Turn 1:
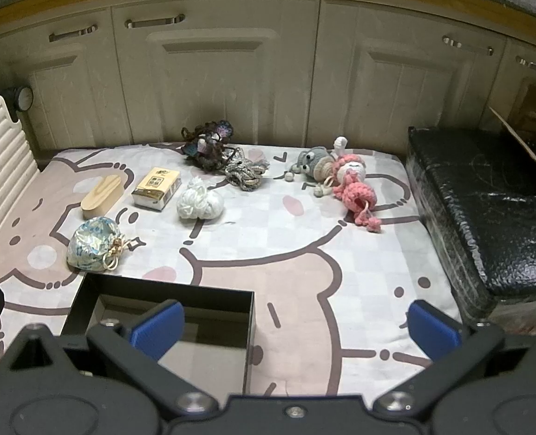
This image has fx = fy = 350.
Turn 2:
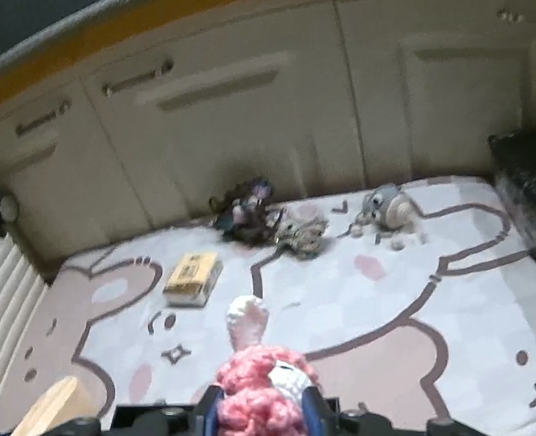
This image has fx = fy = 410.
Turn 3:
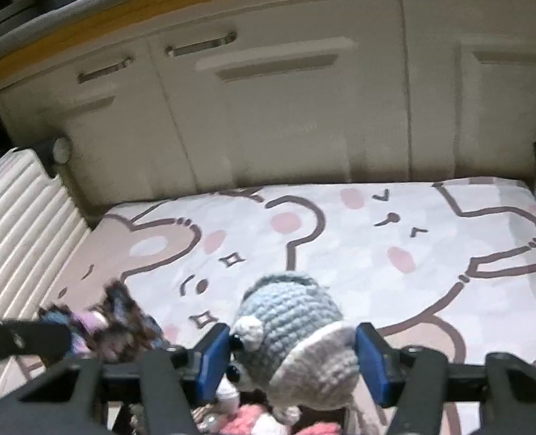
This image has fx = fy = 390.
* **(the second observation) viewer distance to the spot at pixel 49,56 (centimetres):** 44.9
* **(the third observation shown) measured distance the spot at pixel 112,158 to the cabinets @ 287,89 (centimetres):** 33.7
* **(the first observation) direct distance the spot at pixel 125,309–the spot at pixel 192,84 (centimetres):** 39.8
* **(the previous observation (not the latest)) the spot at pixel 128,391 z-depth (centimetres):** 40.4
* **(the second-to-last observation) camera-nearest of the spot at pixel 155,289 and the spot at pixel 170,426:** spot at pixel 170,426
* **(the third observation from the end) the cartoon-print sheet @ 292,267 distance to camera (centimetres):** 45.0
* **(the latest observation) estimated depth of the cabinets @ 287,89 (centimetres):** 52.4
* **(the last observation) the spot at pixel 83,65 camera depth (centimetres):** 53.9
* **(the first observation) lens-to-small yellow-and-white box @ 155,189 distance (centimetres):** 51.9
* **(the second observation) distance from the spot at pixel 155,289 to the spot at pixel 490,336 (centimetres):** 42.6
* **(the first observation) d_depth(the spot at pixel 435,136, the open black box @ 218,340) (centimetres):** 18.7
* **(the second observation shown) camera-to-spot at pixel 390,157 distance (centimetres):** 57.6
